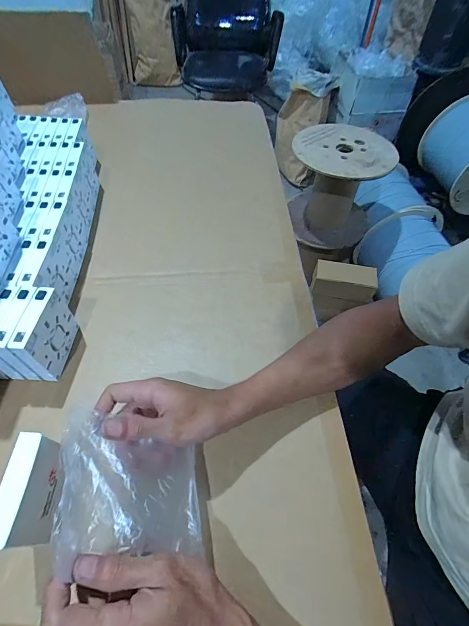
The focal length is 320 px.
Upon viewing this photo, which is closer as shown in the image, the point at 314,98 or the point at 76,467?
the point at 76,467

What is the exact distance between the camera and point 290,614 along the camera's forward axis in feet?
0.934

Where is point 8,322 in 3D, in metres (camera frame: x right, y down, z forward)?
(-0.256, 0.011, 0.359)

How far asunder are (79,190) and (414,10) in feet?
6.849

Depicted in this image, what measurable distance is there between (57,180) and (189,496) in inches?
19.95

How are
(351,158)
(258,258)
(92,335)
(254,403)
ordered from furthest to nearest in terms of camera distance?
(351,158) → (258,258) → (92,335) → (254,403)

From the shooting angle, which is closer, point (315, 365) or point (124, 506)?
point (124, 506)

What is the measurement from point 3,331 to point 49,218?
193 mm

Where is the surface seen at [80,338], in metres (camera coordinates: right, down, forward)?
(-0.217, 0.036, 0.447)

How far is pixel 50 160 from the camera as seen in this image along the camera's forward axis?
545 millimetres

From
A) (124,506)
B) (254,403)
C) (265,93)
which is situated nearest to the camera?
(124,506)

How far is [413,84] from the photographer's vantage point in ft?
5.081

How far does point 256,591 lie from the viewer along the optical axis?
0.295 m

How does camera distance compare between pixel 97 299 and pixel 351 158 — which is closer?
pixel 97 299

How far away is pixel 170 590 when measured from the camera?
226mm

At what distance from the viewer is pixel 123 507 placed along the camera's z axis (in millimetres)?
267

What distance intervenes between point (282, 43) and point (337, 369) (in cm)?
270.4

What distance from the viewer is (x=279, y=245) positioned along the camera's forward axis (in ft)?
1.785

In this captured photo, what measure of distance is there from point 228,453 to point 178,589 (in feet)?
0.490

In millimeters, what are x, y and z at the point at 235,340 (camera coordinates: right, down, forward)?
(1, 39, 450)

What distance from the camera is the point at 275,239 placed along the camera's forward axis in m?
0.547

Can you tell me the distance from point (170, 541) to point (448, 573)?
31.9 centimetres

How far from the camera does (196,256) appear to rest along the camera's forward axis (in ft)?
1.773
